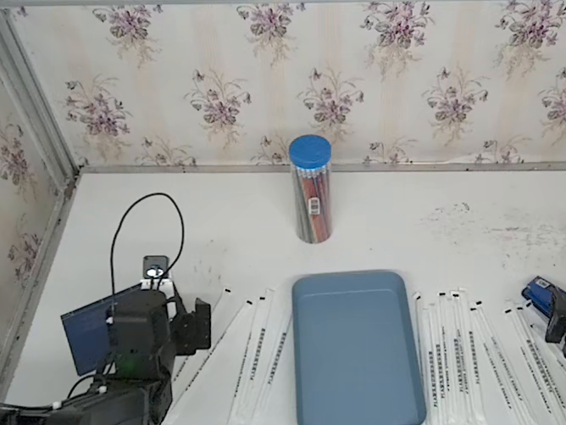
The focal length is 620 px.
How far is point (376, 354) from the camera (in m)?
0.971
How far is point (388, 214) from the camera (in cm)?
115.9
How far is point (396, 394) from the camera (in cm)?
93.5
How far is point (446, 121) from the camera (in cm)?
120.8
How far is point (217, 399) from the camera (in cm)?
92.6
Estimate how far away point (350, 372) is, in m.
0.948
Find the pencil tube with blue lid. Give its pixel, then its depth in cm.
(311, 155), 97.8 cm
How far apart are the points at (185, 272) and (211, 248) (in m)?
0.066
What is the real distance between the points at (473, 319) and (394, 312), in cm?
12.9
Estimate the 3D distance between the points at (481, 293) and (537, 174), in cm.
34.0
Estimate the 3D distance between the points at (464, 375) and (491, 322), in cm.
10.8
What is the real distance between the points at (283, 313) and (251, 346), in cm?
7.6
